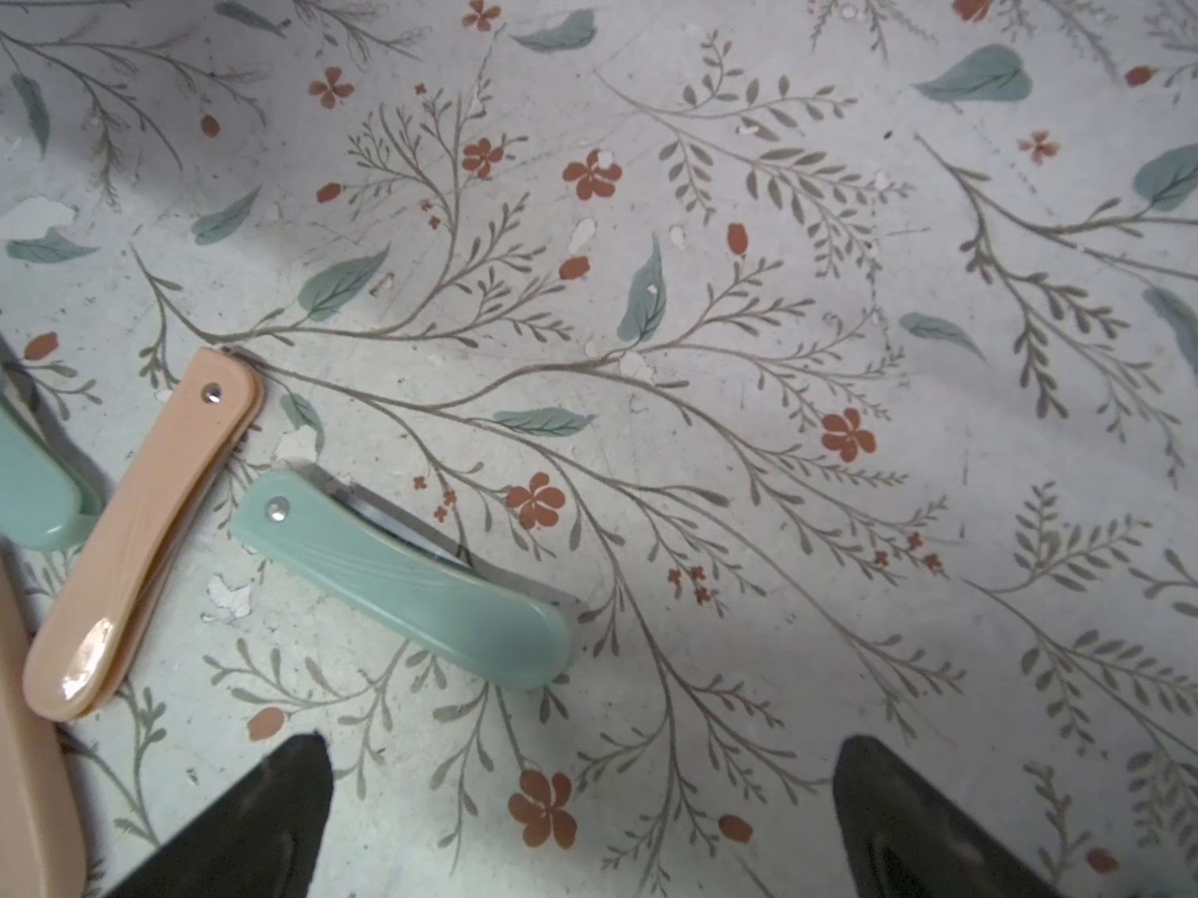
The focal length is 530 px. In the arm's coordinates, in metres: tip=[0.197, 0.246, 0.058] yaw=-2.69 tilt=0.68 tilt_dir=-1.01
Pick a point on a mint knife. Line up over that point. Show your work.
Mint knife: at (405, 576)
Where the gripper would land: (601, 712)
Error right in the image ≈ -0.051 m
Error up in the image ≈ 0.032 m
Image right, in the arm's axes = (cos(yaw), sin(yaw)) = (cos(-2.69), sin(-2.69)) = (-0.900, -0.436)
Image up, in the arm's axes = (-sin(yaw), cos(yaw)) = (0.436, -0.900)
Move = error right × image right + error up × image up = -0.051 × (-0.900, -0.436) + 0.032 × (0.436, -0.900) = (0.060, -0.007) m
Goal = tip + move = (0.197, 0.246) + (0.060, -0.007) = (0.257, 0.239) m
Distance to move = √(0.060² + (-0.007)²) = 0.060 m
Lined up before moving (within 0.02 m)? 0.060 ≥ 0.02, so no
